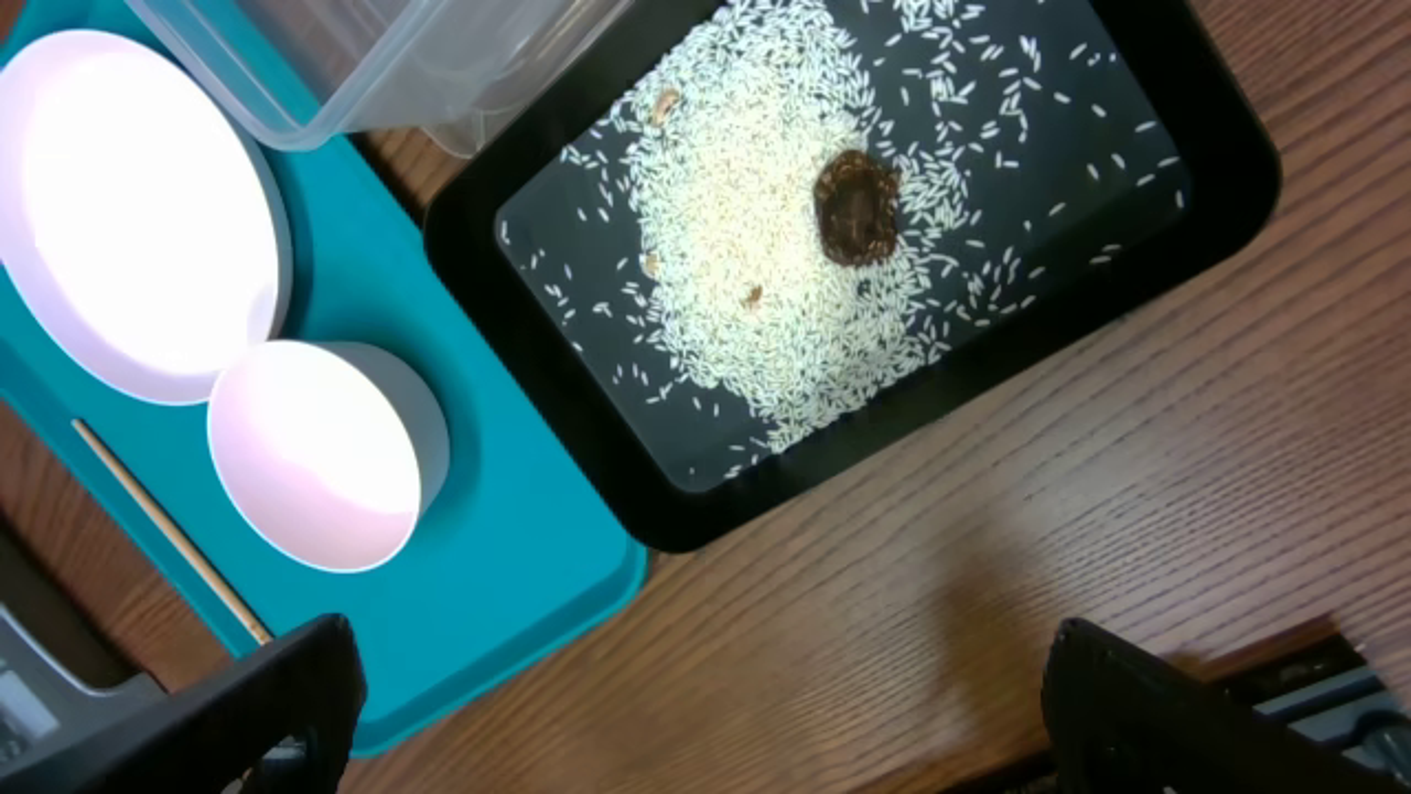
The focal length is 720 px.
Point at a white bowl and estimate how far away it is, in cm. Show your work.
Pixel: (325, 422)
Edge pixels: (218, 381), (427, 509)
Size in pixels = sqrt((427 - 218)**2 + (509 - 381)**2) = 245 px
Real size ~ 12.3 cm
Depth = focal length * real size / size in pixels = 720 * 12.3 / 245 = 36.1 cm
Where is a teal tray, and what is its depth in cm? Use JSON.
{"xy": [521, 563], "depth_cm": 39.1}
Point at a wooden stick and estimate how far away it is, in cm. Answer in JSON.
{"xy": [148, 506], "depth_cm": 44.7}
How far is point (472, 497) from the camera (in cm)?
38.5
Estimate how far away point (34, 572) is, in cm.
49.6
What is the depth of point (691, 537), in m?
0.33
